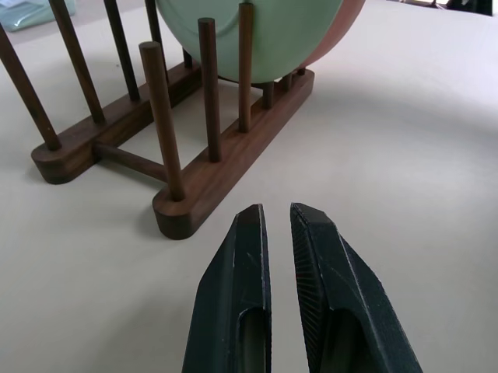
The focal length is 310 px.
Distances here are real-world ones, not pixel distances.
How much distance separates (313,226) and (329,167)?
0.137m

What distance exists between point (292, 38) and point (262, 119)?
0.187 feet

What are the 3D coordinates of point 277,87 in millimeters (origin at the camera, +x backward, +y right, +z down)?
(-250, 23, -81)

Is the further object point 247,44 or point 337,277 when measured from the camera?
point 247,44

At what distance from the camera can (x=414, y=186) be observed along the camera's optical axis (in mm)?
193

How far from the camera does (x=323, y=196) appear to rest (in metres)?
0.189

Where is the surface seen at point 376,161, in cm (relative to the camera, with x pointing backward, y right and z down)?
(-21.2, 8.8, -1.8)

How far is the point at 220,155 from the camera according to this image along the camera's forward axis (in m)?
0.183

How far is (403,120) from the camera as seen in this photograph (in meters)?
0.248

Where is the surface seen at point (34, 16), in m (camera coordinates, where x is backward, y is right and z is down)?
(-0.387, -0.275, -0.219)

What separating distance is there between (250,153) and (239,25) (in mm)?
78

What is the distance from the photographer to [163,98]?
13.0cm

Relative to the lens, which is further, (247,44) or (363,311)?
(247,44)

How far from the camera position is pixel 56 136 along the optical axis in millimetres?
192

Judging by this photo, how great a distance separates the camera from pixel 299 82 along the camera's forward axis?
0.858 feet

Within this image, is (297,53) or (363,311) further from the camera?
(297,53)

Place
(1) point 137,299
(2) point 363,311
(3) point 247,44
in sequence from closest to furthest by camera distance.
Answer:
(2) point 363,311 → (1) point 137,299 → (3) point 247,44

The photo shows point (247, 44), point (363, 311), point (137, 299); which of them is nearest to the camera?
point (363, 311)

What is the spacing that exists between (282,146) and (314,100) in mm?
75

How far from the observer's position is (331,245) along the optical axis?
2.81 inches

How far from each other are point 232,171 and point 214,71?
0.059m

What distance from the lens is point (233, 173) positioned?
0.190m

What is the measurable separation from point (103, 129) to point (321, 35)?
156 mm
